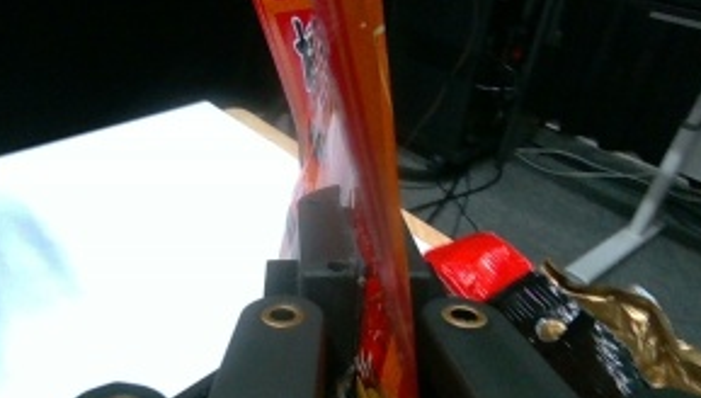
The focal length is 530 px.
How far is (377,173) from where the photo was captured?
0.220 feet

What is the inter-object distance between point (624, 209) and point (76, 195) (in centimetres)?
179.0

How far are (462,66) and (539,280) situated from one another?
149.8cm

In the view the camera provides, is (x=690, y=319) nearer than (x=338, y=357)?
No

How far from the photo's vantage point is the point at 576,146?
222.4 centimetres

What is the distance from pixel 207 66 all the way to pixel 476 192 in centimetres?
99.4

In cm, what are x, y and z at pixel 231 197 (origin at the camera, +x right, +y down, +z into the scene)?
(-14.0, -0.2, 60.6)

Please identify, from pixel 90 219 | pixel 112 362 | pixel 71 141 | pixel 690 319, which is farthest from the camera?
pixel 690 319

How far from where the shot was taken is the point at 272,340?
0.066m

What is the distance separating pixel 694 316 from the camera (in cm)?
148.4

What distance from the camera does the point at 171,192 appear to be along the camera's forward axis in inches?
23.68

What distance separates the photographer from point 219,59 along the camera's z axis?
5.230 ft

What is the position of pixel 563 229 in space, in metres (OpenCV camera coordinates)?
(0.668, 0.097, 1.752)

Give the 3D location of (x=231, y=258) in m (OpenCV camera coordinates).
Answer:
(-0.120, 0.060, 0.520)

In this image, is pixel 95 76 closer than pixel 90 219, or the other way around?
pixel 90 219

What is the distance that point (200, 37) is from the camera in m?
1.508

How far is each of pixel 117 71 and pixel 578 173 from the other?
1610 millimetres

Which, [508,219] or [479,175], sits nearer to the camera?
[508,219]

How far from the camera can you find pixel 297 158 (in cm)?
69.4

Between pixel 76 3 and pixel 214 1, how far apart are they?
40.3 centimetres

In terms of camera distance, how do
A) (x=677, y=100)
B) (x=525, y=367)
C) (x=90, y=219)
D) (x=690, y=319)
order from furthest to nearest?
(x=677, y=100)
(x=690, y=319)
(x=90, y=219)
(x=525, y=367)

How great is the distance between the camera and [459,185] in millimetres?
1913

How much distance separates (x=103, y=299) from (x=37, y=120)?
39.66 inches
